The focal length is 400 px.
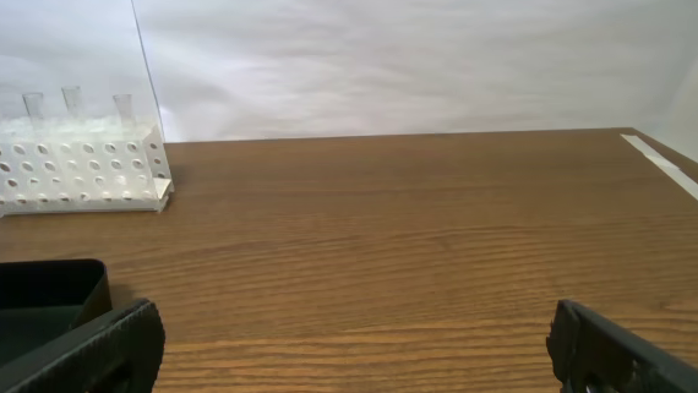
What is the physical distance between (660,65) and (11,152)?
34.10 inches

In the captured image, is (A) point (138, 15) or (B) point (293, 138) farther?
(B) point (293, 138)

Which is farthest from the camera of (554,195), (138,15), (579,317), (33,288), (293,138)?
(293,138)

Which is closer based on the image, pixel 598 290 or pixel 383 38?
pixel 598 290

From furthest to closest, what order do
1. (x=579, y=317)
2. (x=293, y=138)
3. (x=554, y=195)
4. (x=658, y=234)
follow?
(x=293, y=138) > (x=554, y=195) > (x=658, y=234) > (x=579, y=317)

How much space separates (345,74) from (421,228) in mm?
275

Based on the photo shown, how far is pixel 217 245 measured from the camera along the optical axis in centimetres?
39.7

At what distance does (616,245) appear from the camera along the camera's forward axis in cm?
39.8

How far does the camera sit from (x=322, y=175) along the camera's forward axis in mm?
518

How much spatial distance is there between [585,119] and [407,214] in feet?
1.37

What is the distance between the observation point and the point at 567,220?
17.06 inches

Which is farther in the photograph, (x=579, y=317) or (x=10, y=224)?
(x=10, y=224)

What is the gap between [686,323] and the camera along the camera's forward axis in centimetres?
31.1

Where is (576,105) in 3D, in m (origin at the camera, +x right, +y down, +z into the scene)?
(0.369, -0.147, 0.640)

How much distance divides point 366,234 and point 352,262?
0.05 meters

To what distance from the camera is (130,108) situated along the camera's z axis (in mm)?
521

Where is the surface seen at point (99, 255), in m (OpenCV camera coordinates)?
(-0.238, 0.056, 0.384)

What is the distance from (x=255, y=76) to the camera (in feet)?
1.87

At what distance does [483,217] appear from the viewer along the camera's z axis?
0.44 meters

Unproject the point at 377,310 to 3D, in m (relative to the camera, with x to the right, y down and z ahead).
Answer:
(0.024, 0.093, 0.325)

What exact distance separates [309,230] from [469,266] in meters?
0.16

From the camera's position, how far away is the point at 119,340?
81 millimetres

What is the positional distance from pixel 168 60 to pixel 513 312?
0.52 metres
